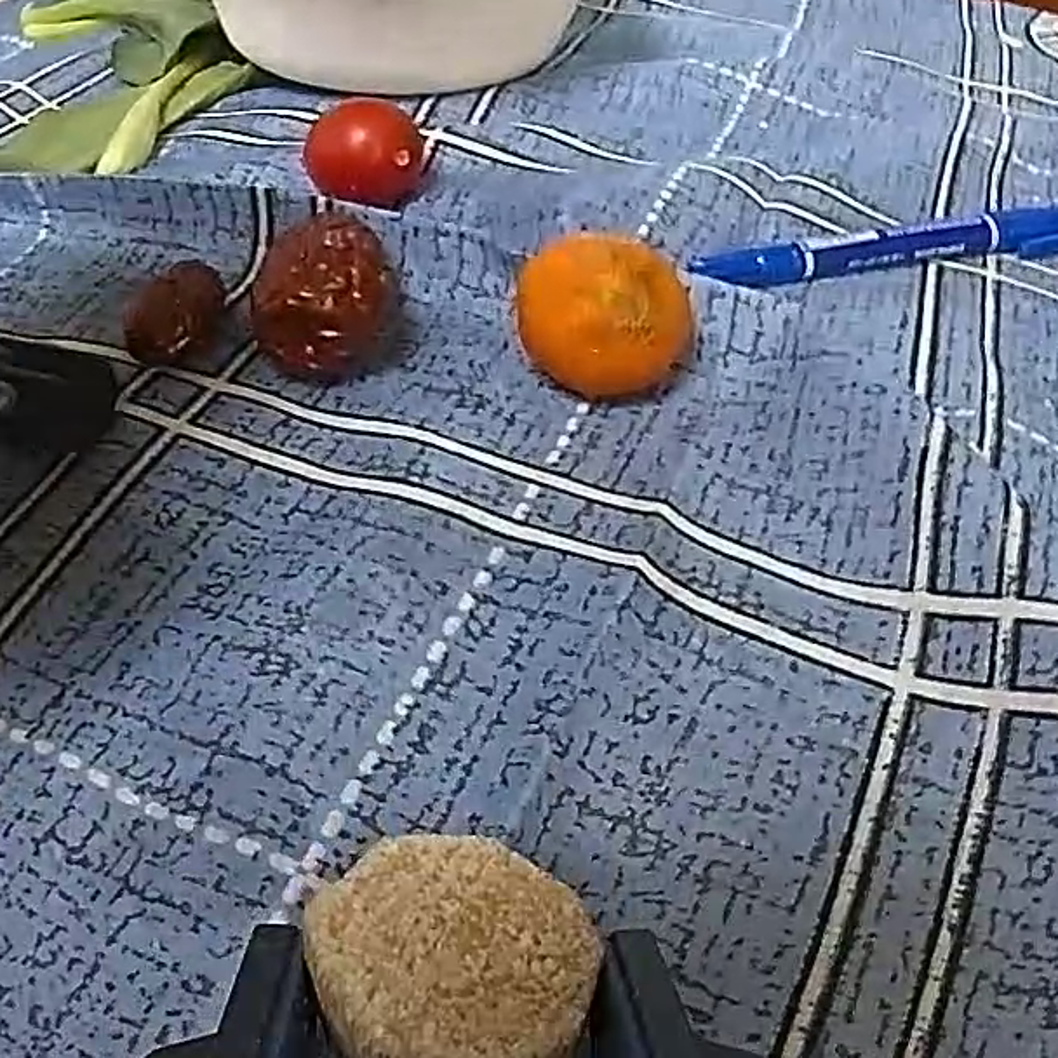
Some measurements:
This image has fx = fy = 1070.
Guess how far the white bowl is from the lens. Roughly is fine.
262 mm.
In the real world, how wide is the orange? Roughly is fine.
33 mm.
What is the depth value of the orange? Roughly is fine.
181 mm.
